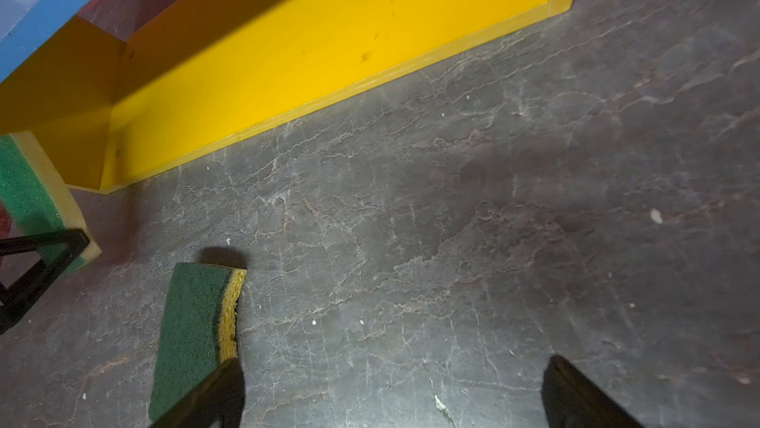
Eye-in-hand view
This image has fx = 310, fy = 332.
To be in line with the dark green sponge seen at x=188, y=330, the fingertips should slide 15.4 cm left.
Along where the gripper points, the separation between its tips and the dark green sponge seen at x=188, y=330 is 10.6 cm.
